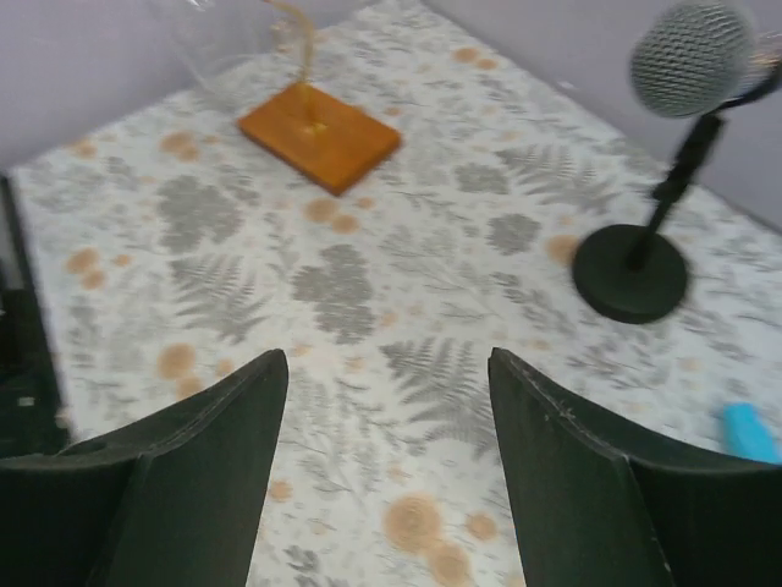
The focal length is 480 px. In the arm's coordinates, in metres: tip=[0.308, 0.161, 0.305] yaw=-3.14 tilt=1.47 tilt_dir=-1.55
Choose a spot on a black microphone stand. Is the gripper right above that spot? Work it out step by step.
Black microphone stand: pixel (631, 278)
Where the gripper would land: (433, 523)
Offset right in the picture ≈ 0.203 m
Offset up in the picture ≈ 0.213 m
Picture right, in the arm's axes = (cos(yaw), sin(yaw)) = (cos(-3.14), sin(-3.14)) = (-1.000, -0.002)
Picture up, in the arm's axes = (-sin(yaw), cos(yaw)) = (0.002, -1.000)
Move = offset right × picture right + offset up × picture up = 0.203 × (-1.000, -0.002) + 0.213 × (0.002, -1.000) = (-0.203, -0.213) m
New position = tip + move = (0.308, 0.161) + (-0.203, -0.213) = (0.105, -0.052) m
Distance to move = √((-0.203)² + (-0.213)²) = 0.294 m
Lined up (within 0.02 m)? 0.294 ≥ 0.02, so no
